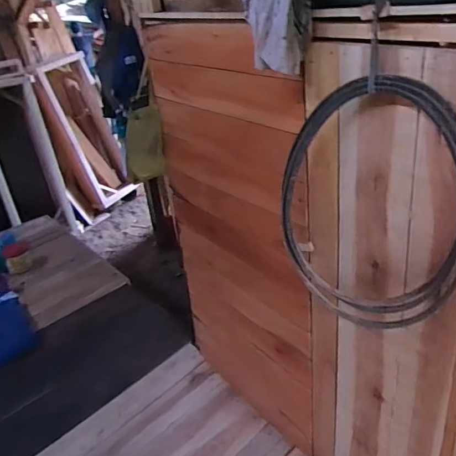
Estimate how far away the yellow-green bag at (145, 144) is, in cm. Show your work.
Edge pixels: (151, 96), (159, 177)
Physical size ≈ 28.2 cm
Size in the image = √((159 - 151)² + (177 - 96)²) = 81 px
Focal length ≈ 430 px
Distance from the camera = focal length × physical size / size in the image = 430 × 28.2 / 81 = 149.7 cm
